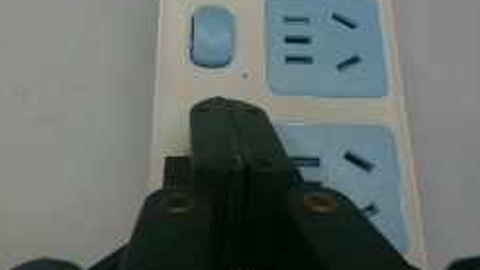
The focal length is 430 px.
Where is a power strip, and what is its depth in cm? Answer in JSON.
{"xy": [277, 42], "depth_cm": 12.2}
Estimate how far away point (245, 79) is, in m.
0.119
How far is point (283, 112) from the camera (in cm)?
11.6
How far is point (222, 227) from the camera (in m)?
0.075
